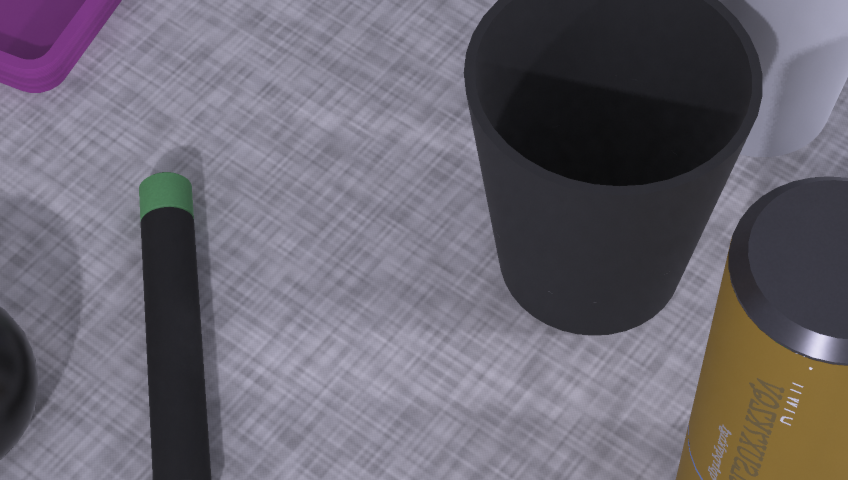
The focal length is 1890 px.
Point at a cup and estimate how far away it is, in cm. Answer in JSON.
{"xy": [611, 129], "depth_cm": 59.8}
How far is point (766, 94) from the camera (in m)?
0.594
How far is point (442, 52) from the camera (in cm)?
65.3
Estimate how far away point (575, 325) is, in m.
0.584
